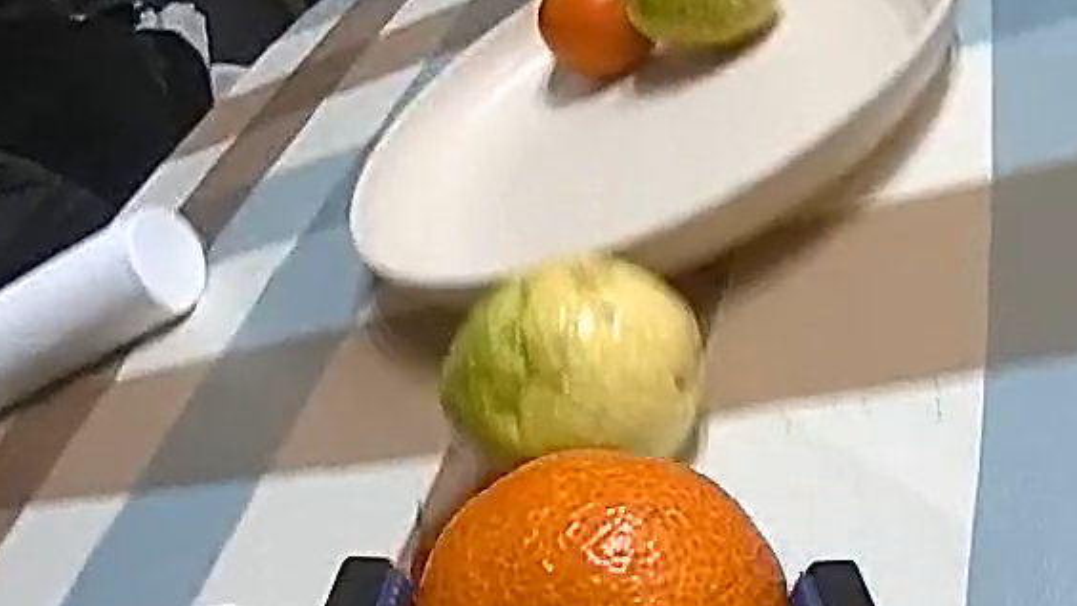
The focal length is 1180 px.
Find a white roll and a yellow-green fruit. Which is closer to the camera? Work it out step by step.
White roll: at (134, 278), depth ≈ 43.4 cm
Yellow-green fruit: at (591, 346), depth ≈ 22.7 cm
Depths: 22.7 < 43.4
Closer: yellow-green fruit
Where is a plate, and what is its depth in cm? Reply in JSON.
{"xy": [505, 167], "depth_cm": 39.8}
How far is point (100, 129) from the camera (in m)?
0.914
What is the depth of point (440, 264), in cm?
36.0
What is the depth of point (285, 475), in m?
0.328
